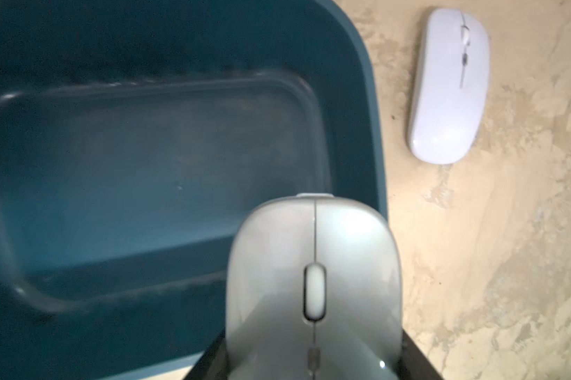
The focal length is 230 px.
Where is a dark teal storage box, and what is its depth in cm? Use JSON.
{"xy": [173, 112], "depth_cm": 15.1}
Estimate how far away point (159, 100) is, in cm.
14.8
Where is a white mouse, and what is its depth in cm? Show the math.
Position in the image: (452, 67)
Edges: (415, 81), (486, 93)
Span in pixels = √((486 - 415)² + (93 - 81)²) = 72 px
Actual span ≈ 5.2 cm
Depth = focal length × actual span / span in pixels = 230 × 5.2 / 72 = 16.6 cm
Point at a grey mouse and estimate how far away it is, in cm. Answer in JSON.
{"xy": [297, 273], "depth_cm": 6.6}
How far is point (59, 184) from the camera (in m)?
0.143
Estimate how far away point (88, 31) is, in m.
0.111
